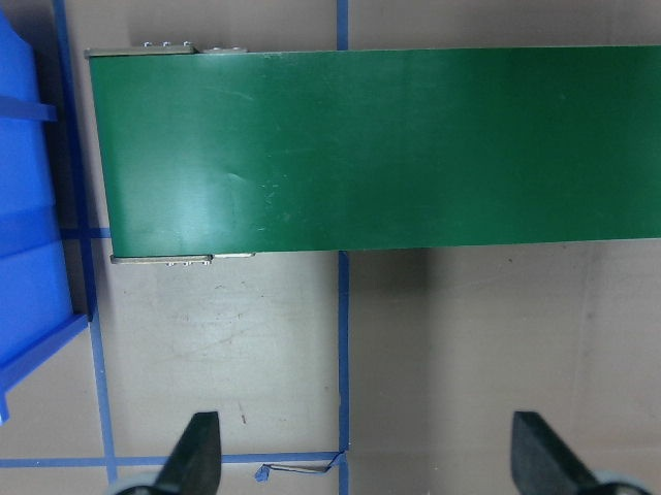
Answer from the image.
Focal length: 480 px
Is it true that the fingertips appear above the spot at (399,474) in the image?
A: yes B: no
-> A
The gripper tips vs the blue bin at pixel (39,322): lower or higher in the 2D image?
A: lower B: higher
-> A
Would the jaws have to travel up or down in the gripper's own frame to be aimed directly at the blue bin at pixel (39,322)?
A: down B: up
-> A
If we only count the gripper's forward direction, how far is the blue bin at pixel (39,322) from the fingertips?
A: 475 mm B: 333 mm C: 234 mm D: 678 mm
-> C
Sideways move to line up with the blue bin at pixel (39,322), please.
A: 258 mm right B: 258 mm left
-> B
